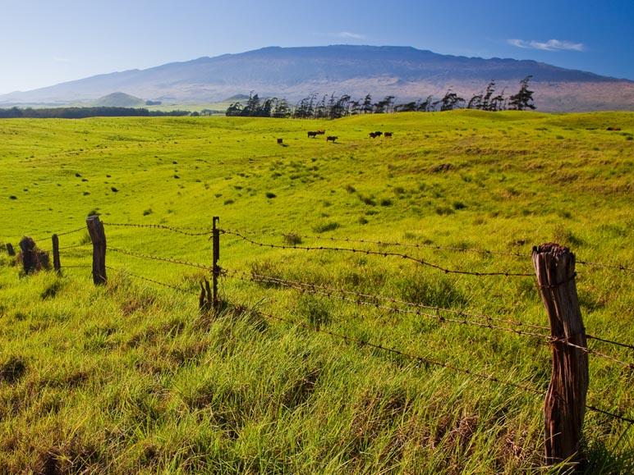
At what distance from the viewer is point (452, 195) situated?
68.4ft

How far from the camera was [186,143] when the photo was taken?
6252 centimetres

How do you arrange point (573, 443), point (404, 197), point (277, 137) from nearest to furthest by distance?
point (573, 443) → point (404, 197) → point (277, 137)

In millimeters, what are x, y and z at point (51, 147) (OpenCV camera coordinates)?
(-39377, -13462, 61779)

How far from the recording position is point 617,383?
5.63 m

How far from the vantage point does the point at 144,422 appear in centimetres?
430

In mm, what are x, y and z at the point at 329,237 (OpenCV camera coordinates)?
(383, -2, 16039)

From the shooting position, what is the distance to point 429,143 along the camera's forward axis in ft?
123

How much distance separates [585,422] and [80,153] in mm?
57540

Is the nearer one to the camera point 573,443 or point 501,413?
point 573,443

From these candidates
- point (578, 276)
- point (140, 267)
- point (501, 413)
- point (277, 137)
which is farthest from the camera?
point (277, 137)

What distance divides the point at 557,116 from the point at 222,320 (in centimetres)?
8969

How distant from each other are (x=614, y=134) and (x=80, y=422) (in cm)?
5256

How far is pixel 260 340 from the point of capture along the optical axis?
19.0 ft

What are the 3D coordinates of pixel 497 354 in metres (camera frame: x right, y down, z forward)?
(2.23, 1.48, 6.08)

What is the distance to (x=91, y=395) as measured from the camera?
184 inches

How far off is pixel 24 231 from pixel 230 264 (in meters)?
16.8

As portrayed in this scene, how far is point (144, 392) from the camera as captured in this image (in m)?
4.76

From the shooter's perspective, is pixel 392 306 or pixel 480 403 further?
pixel 392 306

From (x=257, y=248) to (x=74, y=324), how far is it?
9572 mm

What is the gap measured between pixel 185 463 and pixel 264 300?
3.91 meters

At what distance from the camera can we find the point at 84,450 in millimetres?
3881

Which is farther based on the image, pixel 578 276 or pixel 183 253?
pixel 183 253
